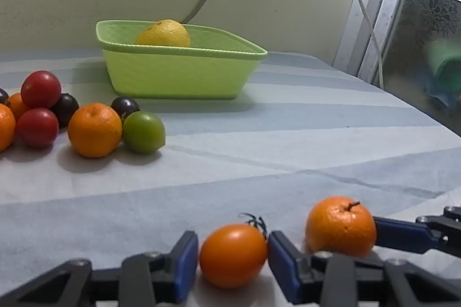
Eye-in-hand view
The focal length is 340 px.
how far and which way, in camera directions (left/right, up/down, forward/back), is the orange tomato seen at x=232, y=261 from the green basket seen at x=181, y=68? Answer: 1.9 inches to the right / 5.0 inches down / 6.1 inches back
Should the yellow lemon seen at x=164, y=33 go down or up in the frame in order to reach the orange tomato seen at x=232, y=261? Answer: Down
Is the measured width of the orange tomato seen at x=232, y=261 above 3 inches? Yes or no? Answer: No
which direction in depth does the yellow lemon seen at x=164, y=33 travel to get to the orange tomato seen at x=232, y=261: farther from the camera or closer to it? Answer: Closer
